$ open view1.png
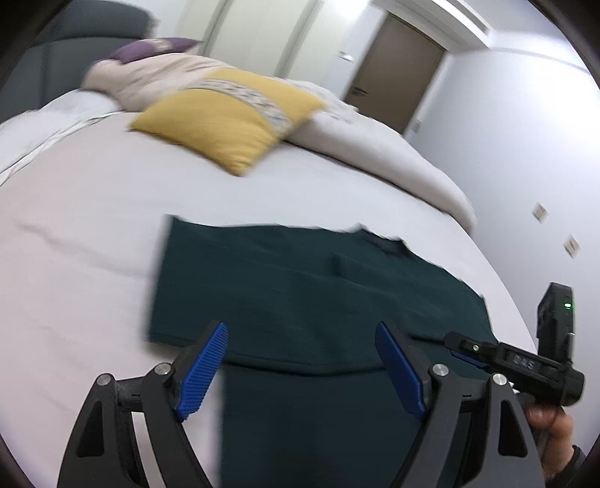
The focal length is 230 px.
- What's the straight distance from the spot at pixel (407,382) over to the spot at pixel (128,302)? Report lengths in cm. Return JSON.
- {"answer_cm": 22.2}
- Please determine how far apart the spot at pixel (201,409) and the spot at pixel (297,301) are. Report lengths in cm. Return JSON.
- {"answer_cm": 14.1}
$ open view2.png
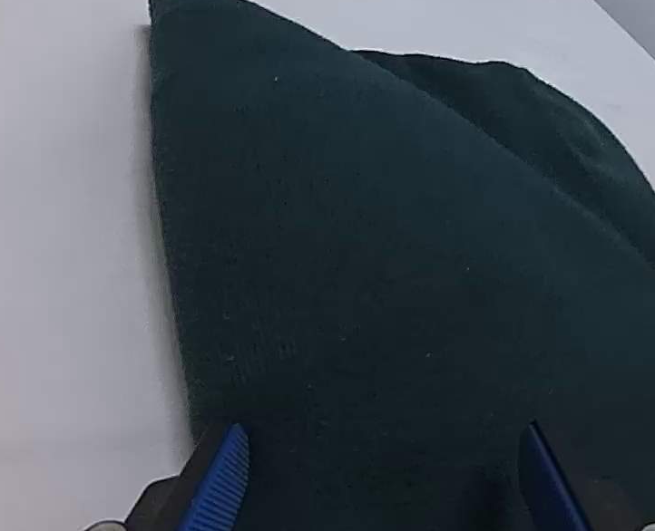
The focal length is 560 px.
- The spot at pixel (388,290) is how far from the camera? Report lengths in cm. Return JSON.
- {"answer_cm": 16.4}
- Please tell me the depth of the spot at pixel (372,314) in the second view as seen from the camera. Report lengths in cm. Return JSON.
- {"answer_cm": 16.0}
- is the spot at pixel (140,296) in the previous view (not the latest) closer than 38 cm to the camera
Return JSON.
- {"answer": true}
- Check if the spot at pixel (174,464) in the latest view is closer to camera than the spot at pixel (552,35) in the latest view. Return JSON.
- {"answer": true}
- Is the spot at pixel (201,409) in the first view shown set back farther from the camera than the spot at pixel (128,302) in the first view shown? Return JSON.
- {"answer": false}
